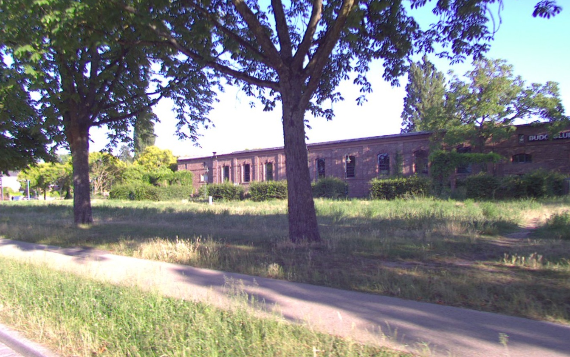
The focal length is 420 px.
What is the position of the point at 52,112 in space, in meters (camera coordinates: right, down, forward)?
(-7.84, -2.14, 13.82)

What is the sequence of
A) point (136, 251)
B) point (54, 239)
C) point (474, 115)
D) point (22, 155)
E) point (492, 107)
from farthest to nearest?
1. point (474, 115)
2. point (492, 107)
3. point (22, 155)
4. point (54, 239)
5. point (136, 251)

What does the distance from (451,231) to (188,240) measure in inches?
260

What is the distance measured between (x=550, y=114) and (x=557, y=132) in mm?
2177

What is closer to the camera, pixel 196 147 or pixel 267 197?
pixel 196 147

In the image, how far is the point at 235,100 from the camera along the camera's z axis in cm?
1244

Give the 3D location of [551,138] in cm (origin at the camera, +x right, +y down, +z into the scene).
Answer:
(2198, -319, 3666)

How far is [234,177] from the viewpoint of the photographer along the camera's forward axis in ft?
206

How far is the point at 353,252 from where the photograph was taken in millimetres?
7901

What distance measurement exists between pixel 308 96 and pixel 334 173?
44.1 m

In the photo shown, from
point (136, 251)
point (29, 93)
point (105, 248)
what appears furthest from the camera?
point (29, 93)

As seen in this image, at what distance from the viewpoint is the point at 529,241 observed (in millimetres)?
9568

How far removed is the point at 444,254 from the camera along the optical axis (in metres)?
7.96

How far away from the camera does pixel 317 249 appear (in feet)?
27.2

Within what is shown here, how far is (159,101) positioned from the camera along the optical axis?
15739mm

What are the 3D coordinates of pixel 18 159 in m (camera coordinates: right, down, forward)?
(-13.36, -0.94, 20.41)

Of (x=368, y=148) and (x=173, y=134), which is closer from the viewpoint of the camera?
(x=173, y=134)

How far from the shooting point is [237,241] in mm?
9853

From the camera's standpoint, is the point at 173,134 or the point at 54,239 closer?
the point at 54,239

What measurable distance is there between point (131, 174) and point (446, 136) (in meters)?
46.9

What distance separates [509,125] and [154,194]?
3817 cm

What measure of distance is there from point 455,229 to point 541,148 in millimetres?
34634

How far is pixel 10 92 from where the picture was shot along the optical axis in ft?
55.0
